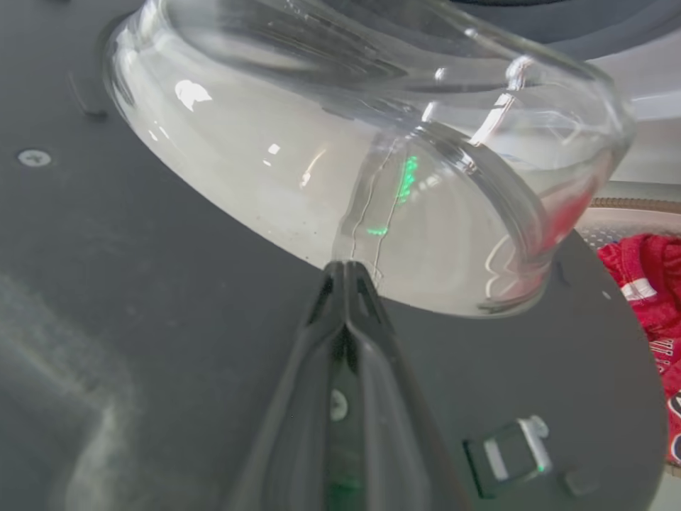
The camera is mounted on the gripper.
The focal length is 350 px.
**Question:** As seen in the photo, which lies farther from the camera: the spot at pixel (604, 29) or the spot at pixel (657, 246)?
A. the spot at pixel (604, 29)
B. the spot at pixel (657, 246)
**Answer:** B

**Question:** What's the camera depth reading for the spot at pixel (662, 60)?
A. 25.2 cm
B. 14.7 cm
**Answer:** A

**Question:** Are the camera and the spot at pixel (672, 160) separated by more than 80 cm?
A. No
B. Yes
**Answer:** A

**Question:** Please report the distance between the lens and the spot at pixel (652, 48).
A. 24.6 cm
B. 46.5 cm
**Answer:** A

**Question:** Is the separation between the spot at pixel (551, 28) and the camera under 40 cm?
A. No
B. Yes
**Answer:** B

**Question:** What is the depth value of the spot at pixel (604, 241)?
A. 8.9 cm
B. 41.0 cm
C. 19.1 cm
D. 88.0 cm
**Answer:** B

**Question:** Please compute the straight-line distance between the spot at pixel (657, 246) and the spot at pixel (652, 48).
A. 22.4 cm
B. 15.3 cm
**Answer:** A

